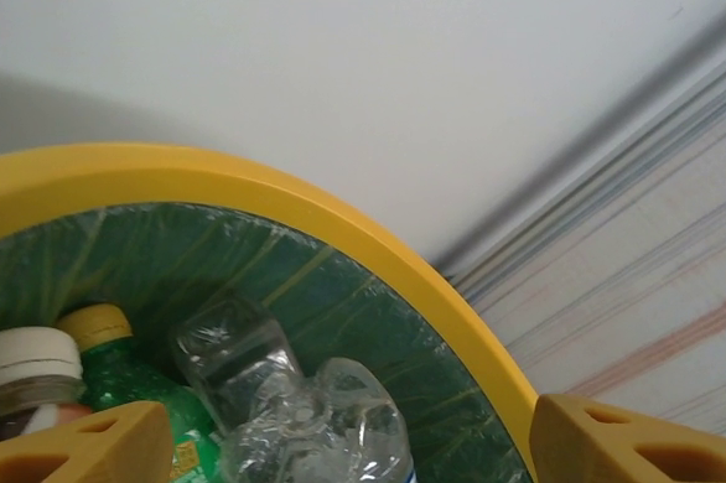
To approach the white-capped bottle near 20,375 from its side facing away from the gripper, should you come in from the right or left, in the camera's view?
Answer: left
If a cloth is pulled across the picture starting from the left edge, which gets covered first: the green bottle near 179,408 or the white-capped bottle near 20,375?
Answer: the white-capped bottle
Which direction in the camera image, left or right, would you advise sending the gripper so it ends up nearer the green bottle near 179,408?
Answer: left
